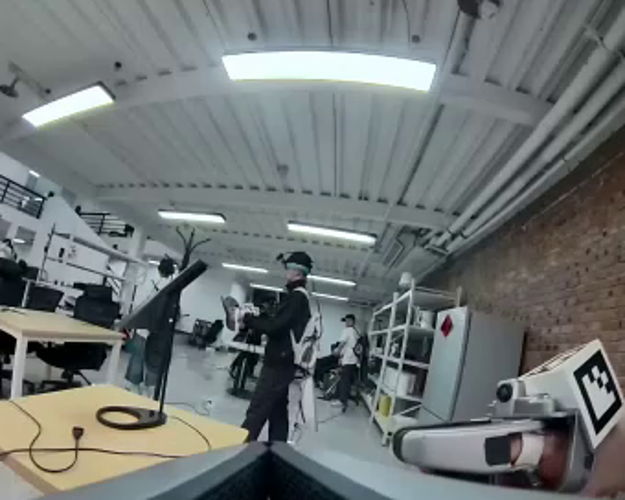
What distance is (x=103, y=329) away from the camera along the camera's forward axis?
195.0cm

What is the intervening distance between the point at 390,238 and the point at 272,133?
8.648ft

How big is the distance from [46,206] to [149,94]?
5.464m

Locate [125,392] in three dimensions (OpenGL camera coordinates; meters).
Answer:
(-0.700, -0.523, -0.801)

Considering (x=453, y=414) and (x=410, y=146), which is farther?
(x=410, y=146)

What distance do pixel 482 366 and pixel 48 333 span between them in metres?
3.036

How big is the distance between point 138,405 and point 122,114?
9.756 feet

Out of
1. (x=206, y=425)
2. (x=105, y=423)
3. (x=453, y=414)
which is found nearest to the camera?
(x=105, y=423)

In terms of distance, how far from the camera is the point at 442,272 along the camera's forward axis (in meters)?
4.262

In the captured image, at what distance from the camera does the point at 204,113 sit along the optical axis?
2.465m

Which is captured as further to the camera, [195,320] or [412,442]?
[195,320]

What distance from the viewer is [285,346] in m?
2.046

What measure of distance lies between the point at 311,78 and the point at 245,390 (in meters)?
3.980

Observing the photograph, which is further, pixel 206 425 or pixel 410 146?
pixel 410 146

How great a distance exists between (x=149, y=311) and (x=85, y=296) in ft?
7.722

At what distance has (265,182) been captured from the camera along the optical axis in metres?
3.621

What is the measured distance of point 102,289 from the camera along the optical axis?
229.1 centimetres

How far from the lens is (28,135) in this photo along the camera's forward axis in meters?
2.498

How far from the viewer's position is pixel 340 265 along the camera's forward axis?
5.470m

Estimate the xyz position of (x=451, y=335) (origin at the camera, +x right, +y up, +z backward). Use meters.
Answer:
(1.120, -0.636, -2.066)

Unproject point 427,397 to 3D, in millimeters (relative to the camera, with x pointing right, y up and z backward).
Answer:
(1044, -1233, -2147)

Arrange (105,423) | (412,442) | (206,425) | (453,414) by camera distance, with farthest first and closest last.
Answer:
(453,414)
(206,425)
(105,423)
(412,442)

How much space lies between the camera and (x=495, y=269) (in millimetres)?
2739
